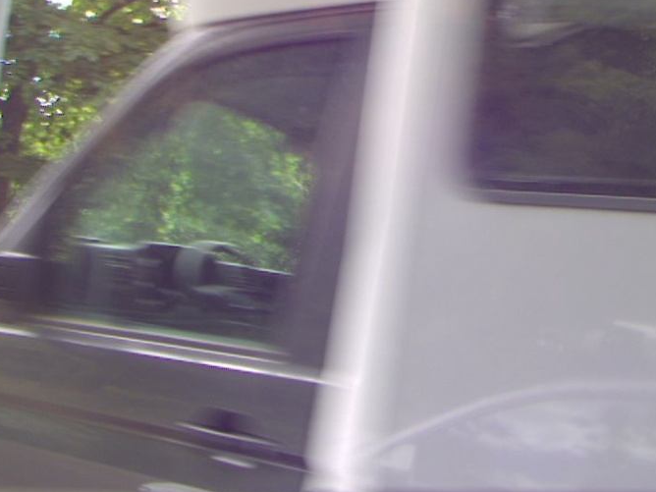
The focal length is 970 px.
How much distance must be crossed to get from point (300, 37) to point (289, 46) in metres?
0.08

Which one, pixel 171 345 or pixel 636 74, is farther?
pixel 171 345

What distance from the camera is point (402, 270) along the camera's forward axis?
71.2 inches

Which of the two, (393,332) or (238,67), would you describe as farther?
(238,67)

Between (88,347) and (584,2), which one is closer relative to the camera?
(584,2)

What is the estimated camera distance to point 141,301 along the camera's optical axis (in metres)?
2.54

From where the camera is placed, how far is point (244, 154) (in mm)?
2283

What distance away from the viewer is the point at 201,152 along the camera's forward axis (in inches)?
93.9

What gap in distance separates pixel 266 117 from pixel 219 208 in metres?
0.35

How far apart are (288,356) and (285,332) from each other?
0.19ft

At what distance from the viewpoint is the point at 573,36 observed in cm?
172

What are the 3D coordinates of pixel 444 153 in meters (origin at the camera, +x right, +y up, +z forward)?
(0.21, 0.16, 1.76)

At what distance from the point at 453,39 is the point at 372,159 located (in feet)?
1.16

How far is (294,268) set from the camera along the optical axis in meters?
2.13

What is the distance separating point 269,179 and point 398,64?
0.46m

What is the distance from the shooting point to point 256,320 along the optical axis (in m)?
2.35

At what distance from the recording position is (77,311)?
2.72 metres

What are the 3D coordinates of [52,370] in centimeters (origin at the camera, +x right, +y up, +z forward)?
(-67, -30, 245)

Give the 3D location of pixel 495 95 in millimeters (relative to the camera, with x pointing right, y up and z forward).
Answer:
(322, 275, 1847)

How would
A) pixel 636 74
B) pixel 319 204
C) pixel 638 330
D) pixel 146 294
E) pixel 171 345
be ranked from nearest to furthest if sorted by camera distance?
pixel 638 330
pixel 636 74
pixel 319 204
pixel 171 345
pixel 146 294

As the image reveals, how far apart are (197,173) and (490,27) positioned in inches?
32.8

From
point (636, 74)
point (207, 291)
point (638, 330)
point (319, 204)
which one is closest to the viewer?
point (638, 330)

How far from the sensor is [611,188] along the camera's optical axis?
1780mm
